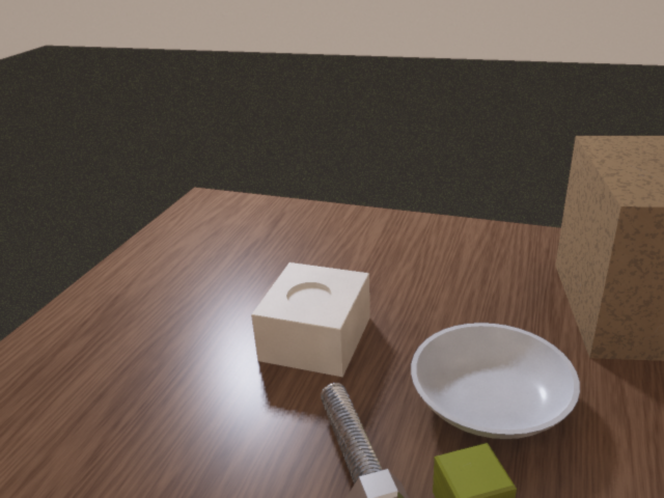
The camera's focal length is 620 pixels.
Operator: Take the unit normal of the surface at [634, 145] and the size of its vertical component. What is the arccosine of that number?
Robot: 0 degrees.
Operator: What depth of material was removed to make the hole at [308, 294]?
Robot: 0.003 m.
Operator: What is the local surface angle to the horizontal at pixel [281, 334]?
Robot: 90 degrees.
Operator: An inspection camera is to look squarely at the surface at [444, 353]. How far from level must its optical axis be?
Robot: 42 degrees.
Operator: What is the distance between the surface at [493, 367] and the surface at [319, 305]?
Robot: 0.116 m.
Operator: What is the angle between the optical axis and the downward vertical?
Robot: 60 degrees.
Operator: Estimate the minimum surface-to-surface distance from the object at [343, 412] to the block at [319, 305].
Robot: 0.026 m.
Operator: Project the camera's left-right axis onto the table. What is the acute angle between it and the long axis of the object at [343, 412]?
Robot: 74 degrees.
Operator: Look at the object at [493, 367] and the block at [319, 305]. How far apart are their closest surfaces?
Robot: 0.044 m.
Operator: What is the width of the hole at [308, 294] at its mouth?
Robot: 0.030 m.
